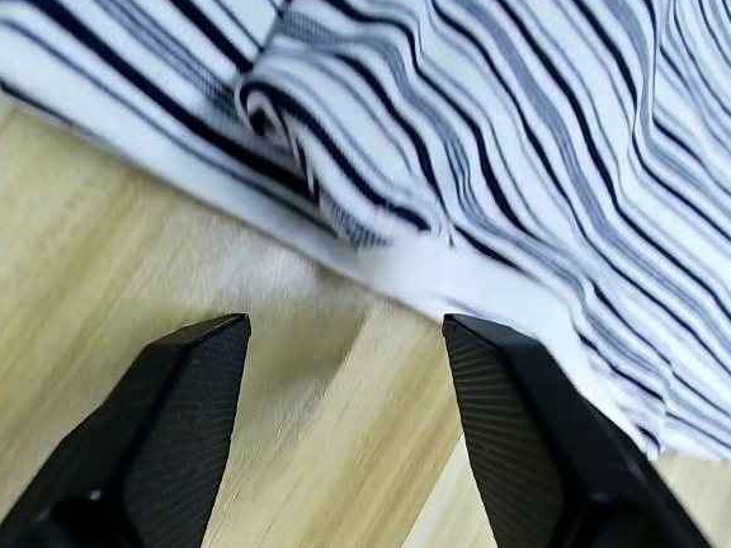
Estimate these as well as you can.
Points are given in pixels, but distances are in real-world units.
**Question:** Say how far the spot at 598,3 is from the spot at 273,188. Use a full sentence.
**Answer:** The estimated distance from the spot at 273,188 to the spot at 598,3 is 4.8 inches.

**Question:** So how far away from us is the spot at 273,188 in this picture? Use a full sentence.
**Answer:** Looking through the camera, the spot at 273,188 is about 3.6 inches away.

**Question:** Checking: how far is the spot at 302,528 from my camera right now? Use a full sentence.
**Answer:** The camera is separated from the spot at 302,528 by 4.2 inches.

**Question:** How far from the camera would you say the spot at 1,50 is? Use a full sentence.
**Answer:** Judging by eye, the spot at 1,50 is 2.5 inches from the camera.

